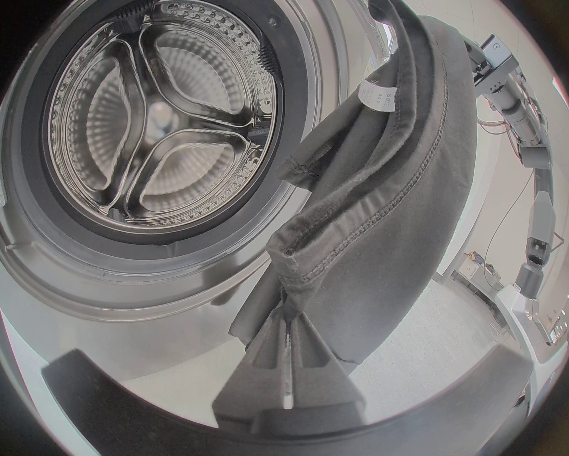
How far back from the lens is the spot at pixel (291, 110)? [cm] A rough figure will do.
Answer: 18
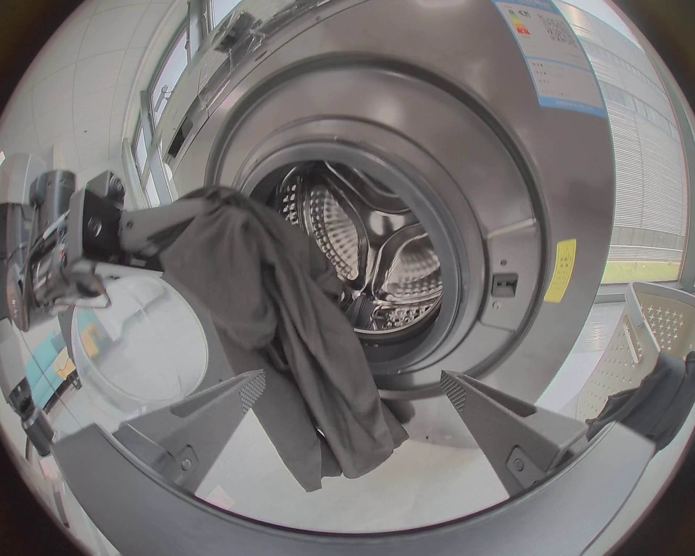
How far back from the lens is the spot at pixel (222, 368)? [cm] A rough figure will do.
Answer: 31
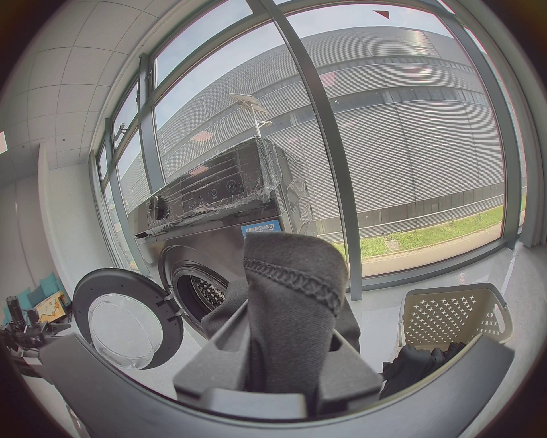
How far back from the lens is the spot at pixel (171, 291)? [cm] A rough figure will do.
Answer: 45
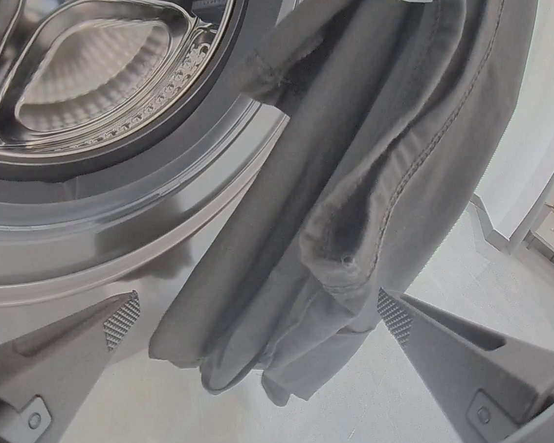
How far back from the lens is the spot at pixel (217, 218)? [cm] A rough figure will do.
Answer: 27
